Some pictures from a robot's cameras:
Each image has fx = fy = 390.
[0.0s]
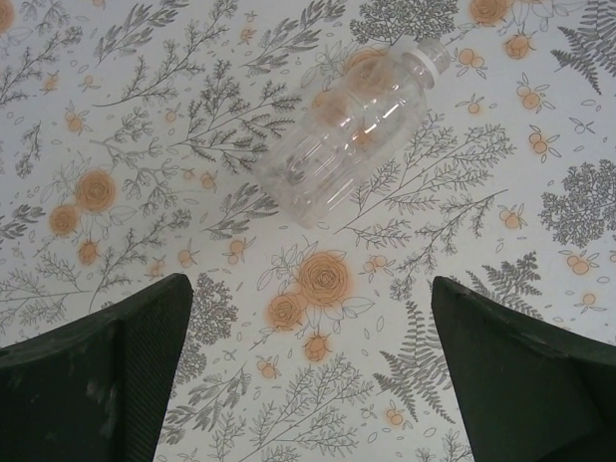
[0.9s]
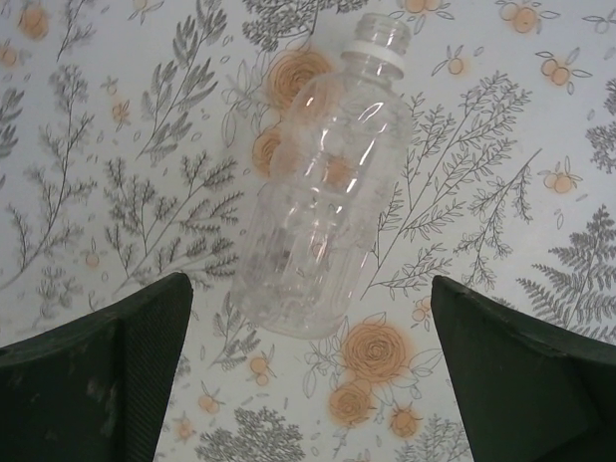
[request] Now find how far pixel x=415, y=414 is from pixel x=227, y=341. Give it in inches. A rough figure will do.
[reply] 5
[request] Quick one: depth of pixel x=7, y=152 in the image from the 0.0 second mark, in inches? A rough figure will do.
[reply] 14
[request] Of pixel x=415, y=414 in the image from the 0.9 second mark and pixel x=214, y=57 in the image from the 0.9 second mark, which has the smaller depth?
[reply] pixel x=214, y=57 in the image from the 0.9 second mark
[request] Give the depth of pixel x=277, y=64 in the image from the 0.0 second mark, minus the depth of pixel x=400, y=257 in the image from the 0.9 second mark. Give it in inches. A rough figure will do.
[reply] 3
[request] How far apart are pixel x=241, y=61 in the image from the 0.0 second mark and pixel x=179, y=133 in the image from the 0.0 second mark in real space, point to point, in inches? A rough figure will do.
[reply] 3
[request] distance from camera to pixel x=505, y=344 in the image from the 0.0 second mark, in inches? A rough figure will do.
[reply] 3
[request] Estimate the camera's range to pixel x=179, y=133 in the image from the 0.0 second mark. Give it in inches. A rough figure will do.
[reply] 13
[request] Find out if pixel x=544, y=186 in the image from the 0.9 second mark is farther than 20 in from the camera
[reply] no
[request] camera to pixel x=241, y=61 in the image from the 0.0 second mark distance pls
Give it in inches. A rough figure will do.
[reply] 13
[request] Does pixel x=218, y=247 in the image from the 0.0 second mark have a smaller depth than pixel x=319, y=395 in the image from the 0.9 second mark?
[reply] no
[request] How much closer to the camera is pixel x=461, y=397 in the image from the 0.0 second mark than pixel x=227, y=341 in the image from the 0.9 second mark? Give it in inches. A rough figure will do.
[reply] 6
